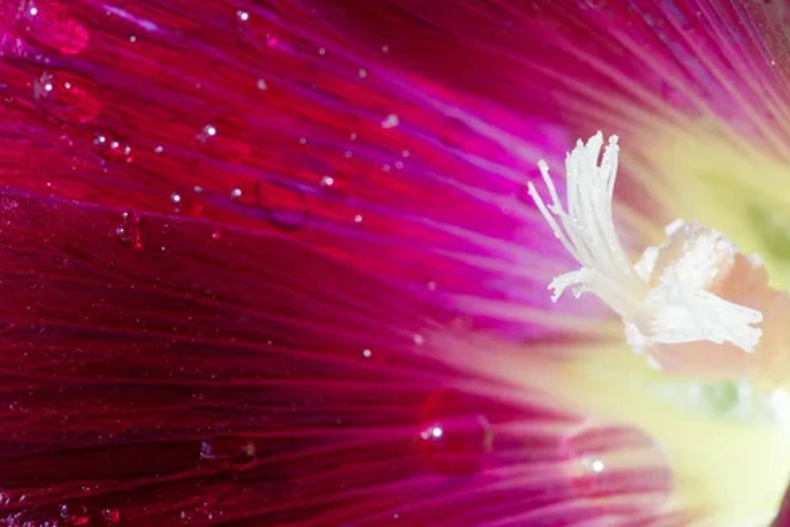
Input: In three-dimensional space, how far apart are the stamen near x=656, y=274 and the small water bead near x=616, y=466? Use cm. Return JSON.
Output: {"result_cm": 0.9}
